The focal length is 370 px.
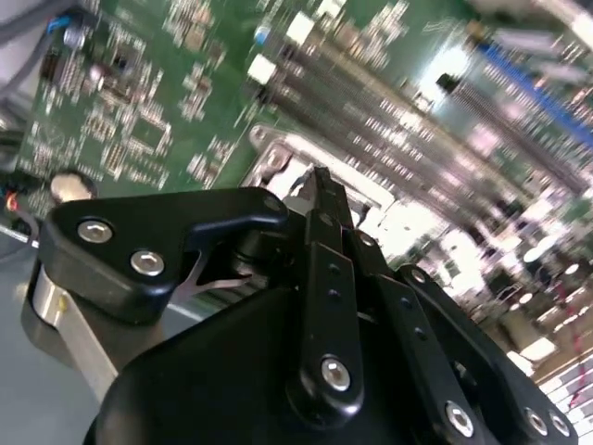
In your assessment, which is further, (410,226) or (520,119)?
(410,226)

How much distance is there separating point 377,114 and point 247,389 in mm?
138

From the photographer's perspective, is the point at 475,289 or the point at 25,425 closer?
the point at 475,289

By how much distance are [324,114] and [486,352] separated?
11.6cm

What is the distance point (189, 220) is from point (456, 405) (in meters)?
0.071

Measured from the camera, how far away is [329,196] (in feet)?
0.469

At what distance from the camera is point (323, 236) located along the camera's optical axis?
11.1 centimetres

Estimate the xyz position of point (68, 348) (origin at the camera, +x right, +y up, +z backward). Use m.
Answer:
(-0.047, -0.027, -0.076)

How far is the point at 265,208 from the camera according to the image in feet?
0.370

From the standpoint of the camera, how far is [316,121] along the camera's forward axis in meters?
0.170

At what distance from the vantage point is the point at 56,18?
13.5cm

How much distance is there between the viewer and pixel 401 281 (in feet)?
0.383

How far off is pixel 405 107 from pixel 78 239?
0.474 feet

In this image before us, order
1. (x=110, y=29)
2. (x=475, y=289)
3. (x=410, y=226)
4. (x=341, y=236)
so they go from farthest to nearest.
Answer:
(x=475, y=289) > (x=410, y=226) > (x=110, y=29) > (x=341, y=236)

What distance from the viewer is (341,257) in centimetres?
10.3

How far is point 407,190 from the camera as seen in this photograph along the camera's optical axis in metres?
0.190

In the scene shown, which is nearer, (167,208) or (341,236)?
(167,208)

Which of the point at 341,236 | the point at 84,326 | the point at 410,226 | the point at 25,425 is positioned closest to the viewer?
the point at 84,326

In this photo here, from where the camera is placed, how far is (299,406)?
0.205 feet

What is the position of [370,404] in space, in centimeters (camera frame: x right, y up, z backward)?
(1.5, -3.6, -7.1)

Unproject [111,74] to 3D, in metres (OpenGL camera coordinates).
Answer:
(-0.078, 0.061, -0.154)

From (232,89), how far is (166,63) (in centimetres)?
3.0
